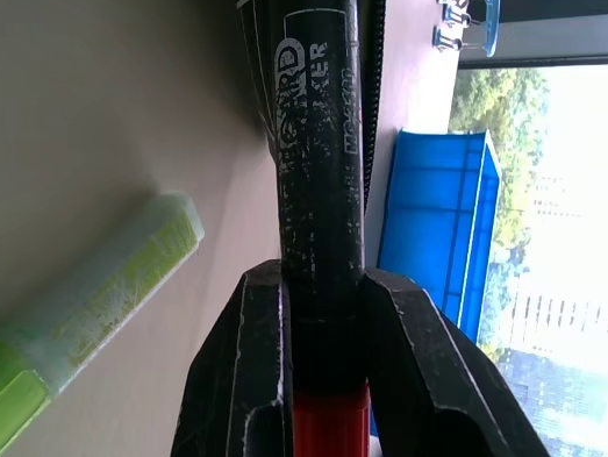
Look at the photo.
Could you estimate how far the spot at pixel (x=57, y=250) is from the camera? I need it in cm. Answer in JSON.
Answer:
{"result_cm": 14.0}
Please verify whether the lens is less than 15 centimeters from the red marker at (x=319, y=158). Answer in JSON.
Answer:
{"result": true}
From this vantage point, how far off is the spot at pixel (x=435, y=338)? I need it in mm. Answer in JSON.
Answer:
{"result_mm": 67}
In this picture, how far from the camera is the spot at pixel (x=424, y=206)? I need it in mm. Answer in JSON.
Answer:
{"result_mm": 446}
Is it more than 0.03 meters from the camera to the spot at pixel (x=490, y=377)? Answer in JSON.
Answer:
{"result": true}
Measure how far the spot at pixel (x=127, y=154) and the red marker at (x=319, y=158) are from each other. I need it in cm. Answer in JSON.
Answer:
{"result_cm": 9.7}
